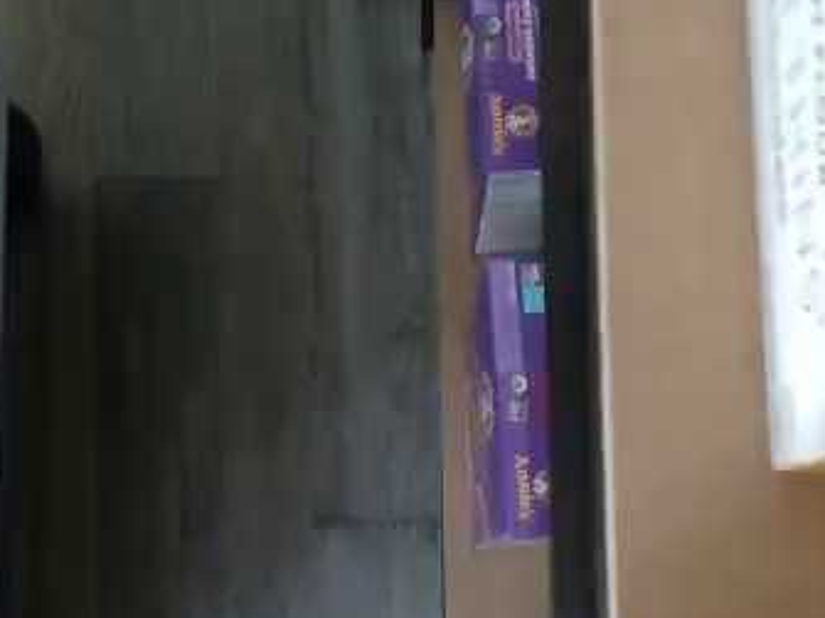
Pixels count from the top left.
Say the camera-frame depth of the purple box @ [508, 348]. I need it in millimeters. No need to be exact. 726 mm
